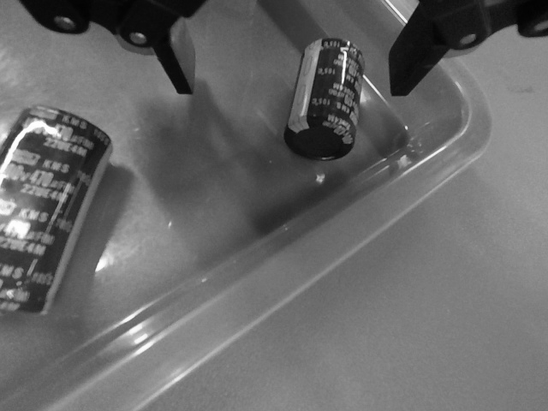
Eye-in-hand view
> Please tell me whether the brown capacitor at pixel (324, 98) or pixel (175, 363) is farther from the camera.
brown capacitor at pixel (324, 98)
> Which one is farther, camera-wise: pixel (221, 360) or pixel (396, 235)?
pixel (396, 235)
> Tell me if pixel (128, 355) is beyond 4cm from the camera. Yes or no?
Yes.
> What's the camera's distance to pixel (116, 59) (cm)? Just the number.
15.1
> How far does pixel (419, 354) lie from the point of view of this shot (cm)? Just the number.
13.2
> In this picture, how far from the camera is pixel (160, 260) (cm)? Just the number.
12.3
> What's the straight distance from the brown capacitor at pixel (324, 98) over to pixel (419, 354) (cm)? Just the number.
10.9
